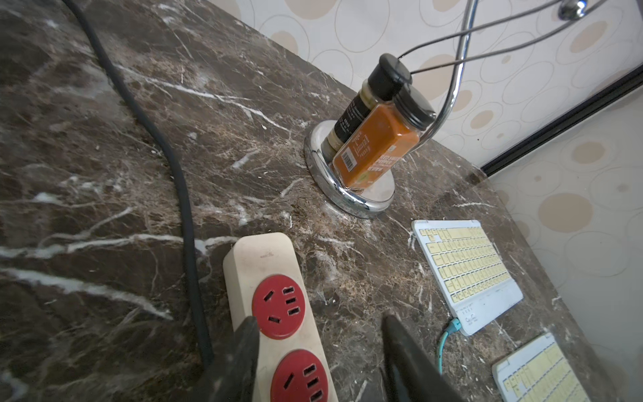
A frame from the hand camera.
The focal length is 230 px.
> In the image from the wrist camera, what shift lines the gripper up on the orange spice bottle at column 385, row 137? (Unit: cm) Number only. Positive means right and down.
(6.2, -4.3)
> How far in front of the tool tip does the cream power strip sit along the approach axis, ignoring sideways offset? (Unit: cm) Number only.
4.9
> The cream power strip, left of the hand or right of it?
left
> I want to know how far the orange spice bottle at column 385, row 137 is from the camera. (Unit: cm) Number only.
20.9
